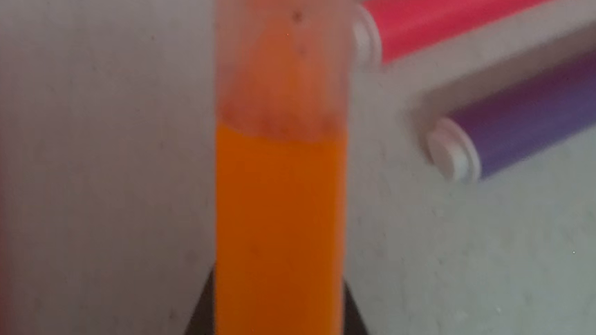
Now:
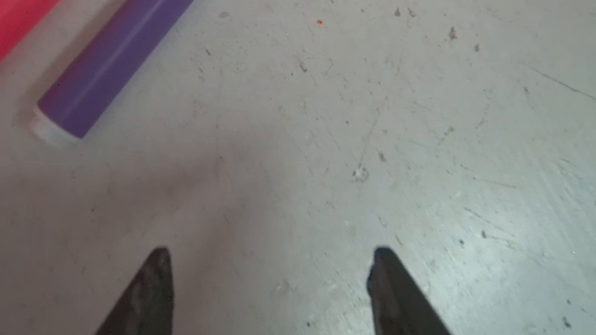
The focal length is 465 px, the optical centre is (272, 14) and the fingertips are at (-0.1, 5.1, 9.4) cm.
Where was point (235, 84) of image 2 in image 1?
out of view
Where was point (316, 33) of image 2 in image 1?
out of view
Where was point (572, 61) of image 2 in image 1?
out of view
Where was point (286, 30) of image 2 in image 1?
out of view
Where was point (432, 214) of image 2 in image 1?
out of view
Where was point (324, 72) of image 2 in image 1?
out of view
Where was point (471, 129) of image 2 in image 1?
out of view
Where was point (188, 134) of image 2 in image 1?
[569, 246]
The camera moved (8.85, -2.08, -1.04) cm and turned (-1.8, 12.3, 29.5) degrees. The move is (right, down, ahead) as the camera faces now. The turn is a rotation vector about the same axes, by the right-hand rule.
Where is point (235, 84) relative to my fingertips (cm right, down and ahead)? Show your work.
Same point in image 1: out of view, so can't triangulate
Depth by eye ≈ 14.5 cm
Right of the camera = (x - centre x) * depth / focal length = (235 - 272) * 14.5 / 465 = -1.2 cm
Down from the camera = (y - centre y) * depth / focal length = (84 - 14) * 14.5 / 465 = 2.2 cm
From the fingertips = (right, down, depth) - fingertips = (-1.2, 2.2, 14.5) - (-0.1, 5.1, 9.4) = (-1.1, -2.9, 5.1) cm
Between the fingers? no
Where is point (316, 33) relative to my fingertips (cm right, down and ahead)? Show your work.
Same point in image 1: out of view, so can't triangulate
Depth by eye ≈ 15.2 cm
Right of the camera = (x - centre x) * depth / focal length = (316 - 272) * 15.2 / 465 = 1.4 cm
Down from the camera = (y - centre y) * depth / focal length = (33 - 14) * 15.2 / 465 = 0.6 cm
From the fingertips = (right, down, depth) - fingertips = (1.4, 0.6, 15.2) - (-0.1, 5.1, 9.4) = (1.5, -4.5, 5.8) cm
Between the fingers? no
